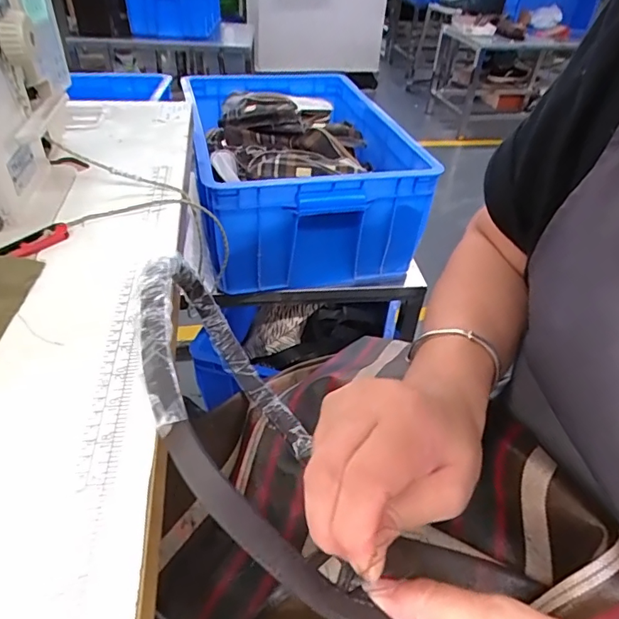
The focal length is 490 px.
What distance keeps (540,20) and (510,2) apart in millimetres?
193

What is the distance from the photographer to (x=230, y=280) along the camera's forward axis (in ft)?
2.438

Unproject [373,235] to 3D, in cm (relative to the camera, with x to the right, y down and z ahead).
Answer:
(10.0, -11.5, 76.2)

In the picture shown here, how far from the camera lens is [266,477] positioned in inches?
15.01

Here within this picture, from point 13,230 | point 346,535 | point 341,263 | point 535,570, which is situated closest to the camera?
point 346,535

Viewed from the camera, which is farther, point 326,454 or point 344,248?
point 344,248

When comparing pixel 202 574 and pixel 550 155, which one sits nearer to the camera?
pixel 550 155

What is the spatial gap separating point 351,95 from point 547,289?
80.9cm

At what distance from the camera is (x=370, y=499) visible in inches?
7.56

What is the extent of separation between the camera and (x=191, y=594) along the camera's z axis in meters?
0.346

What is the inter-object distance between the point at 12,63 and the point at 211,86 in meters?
0.615

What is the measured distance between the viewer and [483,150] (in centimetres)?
239.5

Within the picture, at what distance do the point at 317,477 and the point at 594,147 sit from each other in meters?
0.233

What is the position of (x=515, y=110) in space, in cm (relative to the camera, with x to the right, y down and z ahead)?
(105.4, -101.6, 249.1)

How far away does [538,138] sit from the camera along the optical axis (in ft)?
1.030

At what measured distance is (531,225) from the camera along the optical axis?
0.326m

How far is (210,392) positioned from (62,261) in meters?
0.537

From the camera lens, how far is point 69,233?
42.1 centimetres

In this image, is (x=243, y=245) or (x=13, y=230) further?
(x=243, y=245)

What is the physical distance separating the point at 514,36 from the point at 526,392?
2345 millimetres

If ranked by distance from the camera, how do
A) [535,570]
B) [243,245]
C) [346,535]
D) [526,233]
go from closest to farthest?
[346,535]
[535,570]
[526,233]
[243,245]

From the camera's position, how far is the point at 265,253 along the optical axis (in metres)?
0.731

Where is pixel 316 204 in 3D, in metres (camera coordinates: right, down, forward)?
(0.010, -0.148, 0.690)
